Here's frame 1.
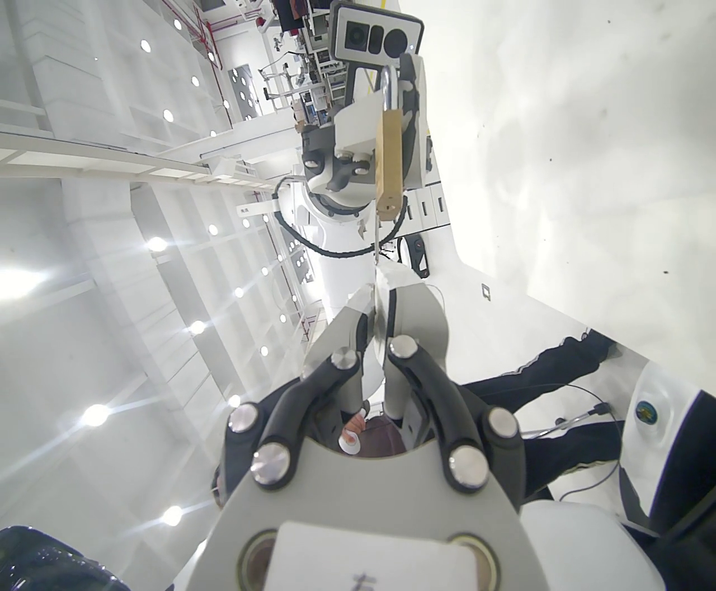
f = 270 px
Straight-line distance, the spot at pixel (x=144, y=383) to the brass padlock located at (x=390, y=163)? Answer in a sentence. The spot at pixel (x=144, y=383) and the brass padlock located at (x=390, y=163) sit about 4.96 m from each other.
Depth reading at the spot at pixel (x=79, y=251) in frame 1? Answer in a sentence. The spot at pixel (x=79, y=251) in frame 1 lies at roughly 3.06 m from the camera.
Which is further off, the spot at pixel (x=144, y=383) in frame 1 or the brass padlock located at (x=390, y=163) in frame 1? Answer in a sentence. Comparing the brass padlock located at (x=390, y=163) in frame 1 and the spot at pixel (x=144, y=383) in frame 1, the more distant object is the spot at pixel (x=144, y=383) in frame 1.
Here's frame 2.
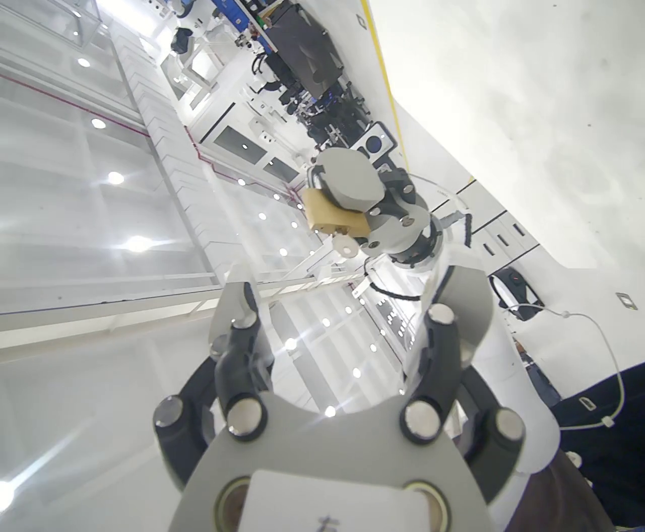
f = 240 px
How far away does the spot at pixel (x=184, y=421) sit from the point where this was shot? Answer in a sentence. Looking through the camera, the spot at pixel (x=184, y=421) is about 0.08 m away.
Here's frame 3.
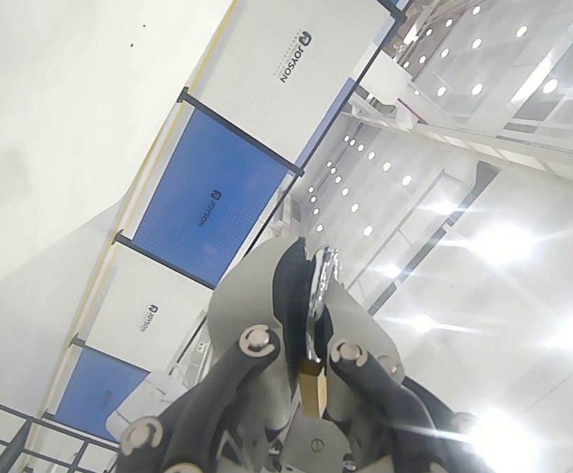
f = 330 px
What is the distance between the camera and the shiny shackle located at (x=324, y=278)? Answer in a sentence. The shiny shackle located at (x=324, y=278) has a depth from the camera of 0.12 m.
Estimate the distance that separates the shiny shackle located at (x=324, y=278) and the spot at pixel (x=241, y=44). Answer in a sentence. The shiny shackle located at (x=324, y=278) and the spot at pixel (x=241, y=44) are 2.96 m apart.
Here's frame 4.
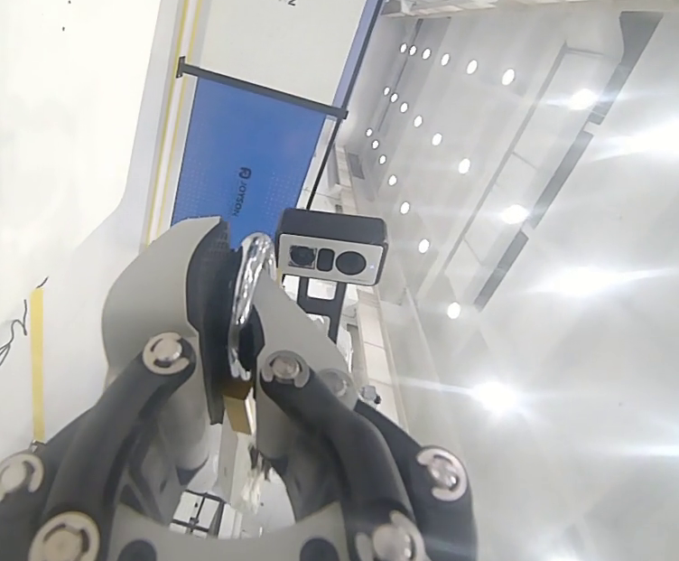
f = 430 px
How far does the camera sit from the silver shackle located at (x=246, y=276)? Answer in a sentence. From where the picture was taken, the silver shackle located at (x=246, y=276) is about 0.11 m away.
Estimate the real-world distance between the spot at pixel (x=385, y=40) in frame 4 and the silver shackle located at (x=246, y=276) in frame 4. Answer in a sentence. A string stretched from the spot at pixel (x=385, y=40) in frame 4 to the silver shackle located at (x=246, y=276) in frame 4 would measure 7.69 m.
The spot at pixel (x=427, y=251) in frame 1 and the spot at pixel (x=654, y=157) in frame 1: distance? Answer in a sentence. The spot at pixel (x=654, y=157) in frame 1 lies at a distance from the spot at pixel (x=427, y=251) in frame 1 of about 3.31 m.
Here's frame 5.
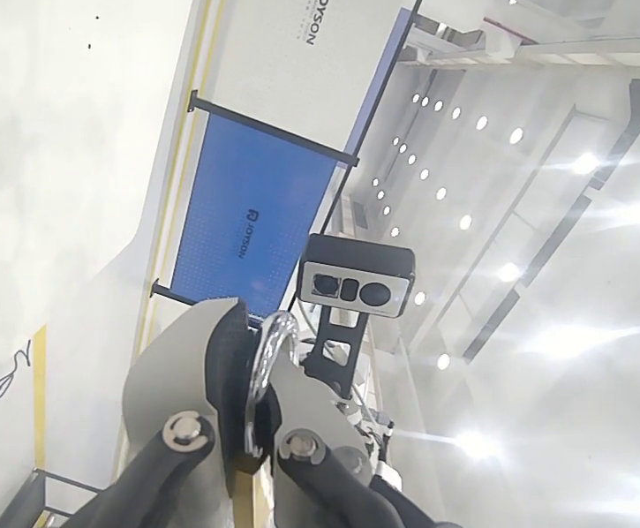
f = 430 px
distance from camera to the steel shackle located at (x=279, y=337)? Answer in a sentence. The estimated depth of the steel shackle located at (x=279, y=337) from the camera is 0.12 m.
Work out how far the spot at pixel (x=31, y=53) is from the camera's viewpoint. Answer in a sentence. The spot at pixel (x=31, y=53) appears at a camera distance of 0.26 m.
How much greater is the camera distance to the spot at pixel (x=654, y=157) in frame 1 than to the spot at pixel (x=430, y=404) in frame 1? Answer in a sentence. The depth of the spot at pixel (x=654, y=157) in frame 1 exceeds that of the spot at pixel (x=430, y=404) in frame 1 by 0.10 m.
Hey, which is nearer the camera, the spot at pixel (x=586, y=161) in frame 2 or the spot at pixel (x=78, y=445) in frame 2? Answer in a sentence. Comparing how far the spot at pixel (x=586, y=161) in frame 2 and the spot at pixel (x=78, y=445) in frame 2 are from the camera, the nearer is the spot at pixel (x=586, y=161) in frame 2.
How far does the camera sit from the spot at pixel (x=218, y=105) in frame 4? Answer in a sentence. The distance from the camera to the spot at pixel (x=218, y=105) in frame 4 is 2.81 m.
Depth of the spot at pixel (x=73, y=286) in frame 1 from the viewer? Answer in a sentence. From where the picture was taken, the spot at pixel (x=73, y=286) in frame 1 is about 2.93 m away.
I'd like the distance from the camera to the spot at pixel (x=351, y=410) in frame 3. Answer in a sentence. The camera is separated from the spot at pixel (x=351, y=410) in frame 3 by 0.08 m.
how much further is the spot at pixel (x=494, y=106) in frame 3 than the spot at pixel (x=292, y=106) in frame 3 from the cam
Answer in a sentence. From the camera, the spot at pixel (x=494, y=106) in frame 3 is more distant than the spot at pixel (x=292, y=106) in frame 3 by 2.06 m.
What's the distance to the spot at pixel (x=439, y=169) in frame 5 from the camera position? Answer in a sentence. Relative to the camera, the spot at pixel (x=439, y=169) in frame 5 sits at a depth of 7.28 m.
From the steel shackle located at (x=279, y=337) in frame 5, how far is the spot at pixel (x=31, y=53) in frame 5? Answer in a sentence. In the real scene, the steel shackle located at (x=279, y=337) in frame 5 and the spot at pixel (x=31, y=53) in frame 5 are separated by 0.26 m, point to point.
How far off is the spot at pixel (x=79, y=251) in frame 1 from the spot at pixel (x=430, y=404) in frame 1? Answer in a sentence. The real-world distance between the spot at pixel (x=430, y=404) in frame 1 and the spot at pixel (x=79, y=251) in frame 1 is approximately 4.65 m.
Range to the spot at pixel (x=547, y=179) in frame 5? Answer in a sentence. The estimated depth of the spot at pixel (x=547, y=179) in frame 5 from the camera is 5.46 m.
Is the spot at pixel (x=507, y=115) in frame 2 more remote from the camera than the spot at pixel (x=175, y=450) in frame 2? Yes.
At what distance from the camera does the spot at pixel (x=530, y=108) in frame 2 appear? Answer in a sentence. The spot at pixel (x=530, y=108) in frame 2 sits 0.28 m from the camera.
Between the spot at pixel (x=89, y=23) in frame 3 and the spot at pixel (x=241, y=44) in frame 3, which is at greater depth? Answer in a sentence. From the camera's viewpoint, the farther of the spot at pixel (x=89, y=23) in frame 3 and the spot at pixel (x=241, y=44) in frame 3 is the spot at pixel (x=241, y=44) in frame 3.
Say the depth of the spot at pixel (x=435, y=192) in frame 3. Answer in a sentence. The spot at pixel (x=435, y=192) in frame 3 lies at roughly 5.54 m from the camera.
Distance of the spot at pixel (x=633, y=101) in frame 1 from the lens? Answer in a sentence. Judging by eye, the spot at pixel (x=633, y=101) in frame 1 is 0.18 m from the camera.
